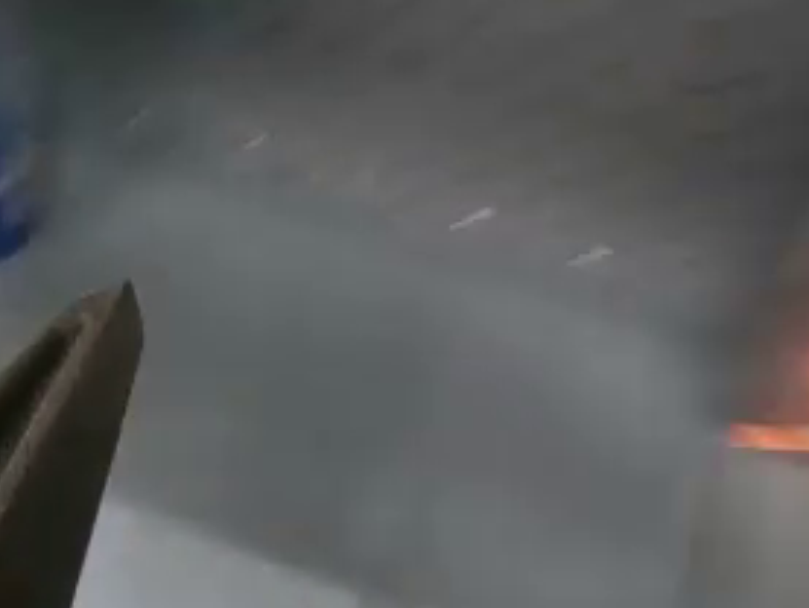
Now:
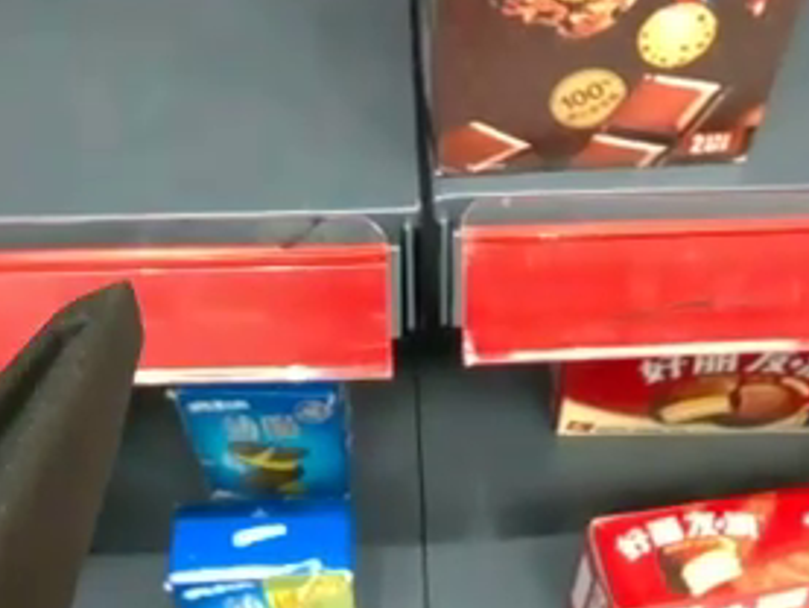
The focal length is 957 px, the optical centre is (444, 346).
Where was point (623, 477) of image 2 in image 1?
out of view
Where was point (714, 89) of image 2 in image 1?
out of view
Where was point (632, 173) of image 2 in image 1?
out of view
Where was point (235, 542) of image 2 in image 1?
out of view
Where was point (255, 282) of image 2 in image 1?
out of view
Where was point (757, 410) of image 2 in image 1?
out of view
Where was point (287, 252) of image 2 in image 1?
out of view
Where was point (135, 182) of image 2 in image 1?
out of view
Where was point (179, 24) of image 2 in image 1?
out of view
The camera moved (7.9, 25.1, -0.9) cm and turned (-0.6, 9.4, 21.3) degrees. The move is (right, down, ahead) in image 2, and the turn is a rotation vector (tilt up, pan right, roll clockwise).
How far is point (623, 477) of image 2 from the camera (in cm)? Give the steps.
In image 1: out of view, so can't triangulate
Depth: about 64.9 cm
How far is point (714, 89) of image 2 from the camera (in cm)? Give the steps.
In image 1: out of view, so can't triangulate
Depth: about 24.3 cm
